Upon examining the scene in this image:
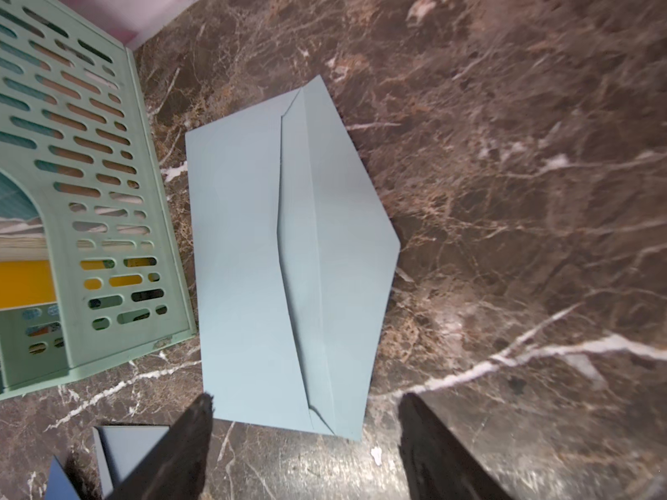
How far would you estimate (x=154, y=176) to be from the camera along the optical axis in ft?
0.755

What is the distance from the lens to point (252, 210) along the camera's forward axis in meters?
0.206

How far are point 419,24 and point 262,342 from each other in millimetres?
216

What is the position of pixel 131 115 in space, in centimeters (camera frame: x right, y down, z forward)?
(-17.6, -10.9, 22.6)

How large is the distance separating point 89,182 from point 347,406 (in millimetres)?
227

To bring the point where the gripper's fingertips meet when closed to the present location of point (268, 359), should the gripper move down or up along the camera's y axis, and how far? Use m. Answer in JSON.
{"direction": "down", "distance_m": 0.023}

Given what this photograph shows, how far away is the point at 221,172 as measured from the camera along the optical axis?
0.215 meters

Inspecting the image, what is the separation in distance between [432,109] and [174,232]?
0.215 meters

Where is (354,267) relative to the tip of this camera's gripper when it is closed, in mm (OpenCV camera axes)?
(22, -41, 86)

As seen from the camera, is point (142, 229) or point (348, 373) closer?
point (348, 373)

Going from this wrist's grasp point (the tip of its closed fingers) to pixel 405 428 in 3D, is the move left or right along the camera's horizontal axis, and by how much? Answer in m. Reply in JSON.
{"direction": "right", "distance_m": 0.033}

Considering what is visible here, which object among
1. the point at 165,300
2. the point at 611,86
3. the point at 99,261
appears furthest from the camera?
the point at 165,300

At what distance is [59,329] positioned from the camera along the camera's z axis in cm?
20.1

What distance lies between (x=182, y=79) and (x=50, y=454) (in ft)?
1.395

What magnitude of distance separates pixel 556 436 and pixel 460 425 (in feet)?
0.143

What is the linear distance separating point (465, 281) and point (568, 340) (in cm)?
5.3

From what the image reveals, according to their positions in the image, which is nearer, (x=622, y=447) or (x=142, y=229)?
(x=622, y=447)

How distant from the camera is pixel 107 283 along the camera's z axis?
0.171 meters

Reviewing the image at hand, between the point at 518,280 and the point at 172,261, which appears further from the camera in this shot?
the point at 172,261

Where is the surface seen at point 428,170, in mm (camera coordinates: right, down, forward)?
(55, -43, 171)

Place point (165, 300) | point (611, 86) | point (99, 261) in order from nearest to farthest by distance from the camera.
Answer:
point (611, 86), point (99, 261), point (165, 300)

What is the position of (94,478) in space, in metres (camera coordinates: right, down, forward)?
(-0.257, 0.228, 0.273)

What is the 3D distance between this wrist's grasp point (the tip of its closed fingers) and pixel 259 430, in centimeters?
14.7

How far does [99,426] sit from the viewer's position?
26.5 centimetres

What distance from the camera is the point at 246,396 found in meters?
0.207

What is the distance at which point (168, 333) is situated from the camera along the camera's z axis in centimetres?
20.2

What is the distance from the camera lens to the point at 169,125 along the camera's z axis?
233mm
